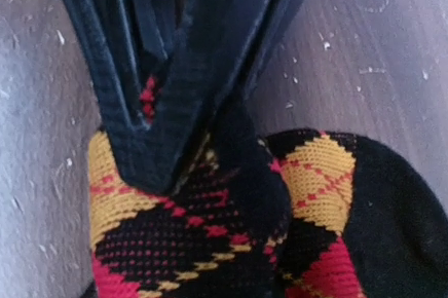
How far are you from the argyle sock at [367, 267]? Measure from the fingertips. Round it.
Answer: Roughly 6 cm
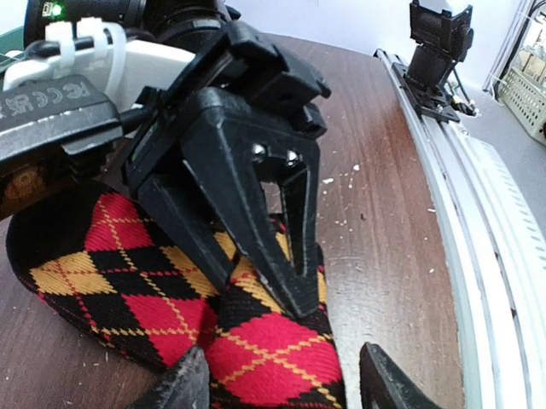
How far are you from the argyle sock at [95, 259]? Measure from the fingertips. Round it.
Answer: Roughly 10 cm
